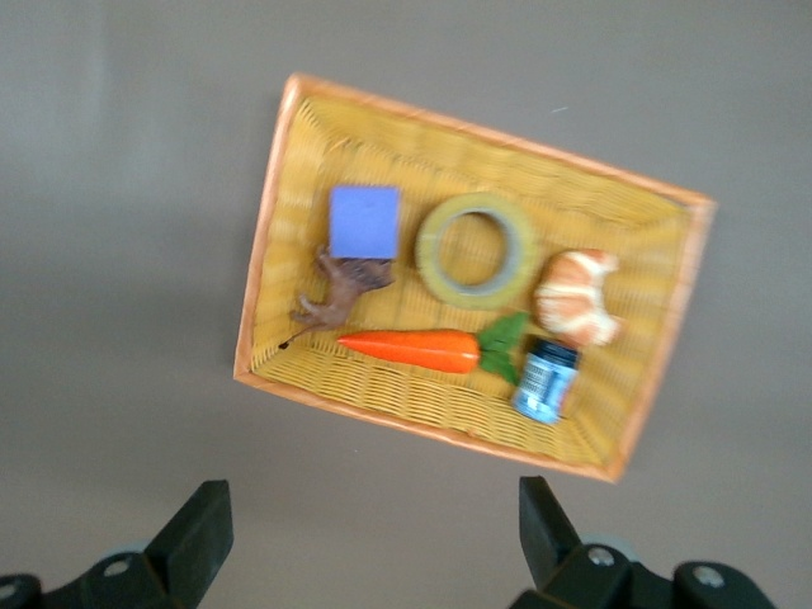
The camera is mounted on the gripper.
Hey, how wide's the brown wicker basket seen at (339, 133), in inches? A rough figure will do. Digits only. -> 11
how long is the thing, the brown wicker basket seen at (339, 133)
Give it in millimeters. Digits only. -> 400
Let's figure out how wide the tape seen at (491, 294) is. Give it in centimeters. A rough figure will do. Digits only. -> 12
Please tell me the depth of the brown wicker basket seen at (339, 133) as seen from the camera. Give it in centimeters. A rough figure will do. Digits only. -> 47
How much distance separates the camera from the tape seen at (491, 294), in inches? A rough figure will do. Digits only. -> 20
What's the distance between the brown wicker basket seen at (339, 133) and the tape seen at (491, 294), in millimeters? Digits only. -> 217
